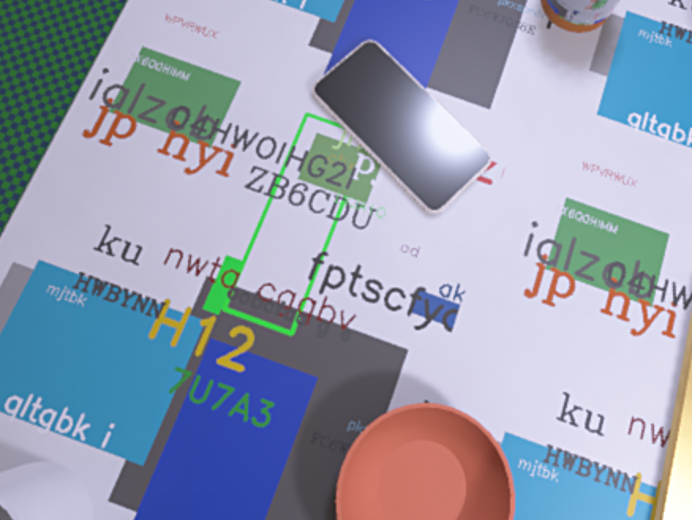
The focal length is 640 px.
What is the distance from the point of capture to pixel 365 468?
492 millimetres

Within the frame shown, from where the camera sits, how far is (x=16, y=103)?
1541 mm

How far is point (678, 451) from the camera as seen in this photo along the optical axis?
48.5 cm

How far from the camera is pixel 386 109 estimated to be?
53.4 centimetres
